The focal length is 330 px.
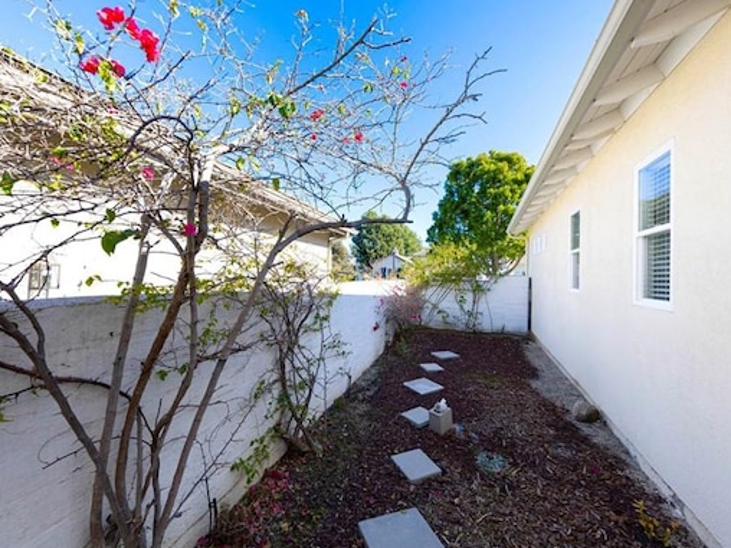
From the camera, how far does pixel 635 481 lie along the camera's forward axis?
3289 millimetres

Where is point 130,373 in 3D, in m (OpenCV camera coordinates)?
(-1.41, 0.59, 1.95)

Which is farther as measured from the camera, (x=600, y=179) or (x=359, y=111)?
(x=600, y=179)

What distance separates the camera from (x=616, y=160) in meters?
4.31

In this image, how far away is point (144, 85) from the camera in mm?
1861

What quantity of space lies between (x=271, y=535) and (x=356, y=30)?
377 centimetres

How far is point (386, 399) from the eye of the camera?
5.22m

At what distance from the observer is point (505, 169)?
1632 centimetres

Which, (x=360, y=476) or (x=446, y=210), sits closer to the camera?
(x=360, y=476)

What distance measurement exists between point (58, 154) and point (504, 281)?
11.3m

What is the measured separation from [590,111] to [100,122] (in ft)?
14.9

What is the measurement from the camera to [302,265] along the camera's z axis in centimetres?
390

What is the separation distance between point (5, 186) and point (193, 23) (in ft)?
5.04

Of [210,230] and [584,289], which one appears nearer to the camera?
[210,230]

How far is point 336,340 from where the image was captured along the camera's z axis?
4848 mm

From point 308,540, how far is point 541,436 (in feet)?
10.0

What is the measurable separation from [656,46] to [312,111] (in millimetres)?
3102

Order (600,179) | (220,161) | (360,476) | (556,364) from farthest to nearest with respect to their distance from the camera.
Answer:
(556,364) > (600,179) > (360,476) > (220,161)

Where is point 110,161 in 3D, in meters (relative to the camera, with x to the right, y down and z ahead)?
(-1.23, -0.54, 1.55)

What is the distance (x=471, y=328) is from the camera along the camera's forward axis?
430 inches

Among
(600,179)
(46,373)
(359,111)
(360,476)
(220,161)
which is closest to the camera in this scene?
(46,373)

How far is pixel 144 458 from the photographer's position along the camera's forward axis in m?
2.06

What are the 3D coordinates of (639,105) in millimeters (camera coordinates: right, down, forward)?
(3019, -1865, 3668)
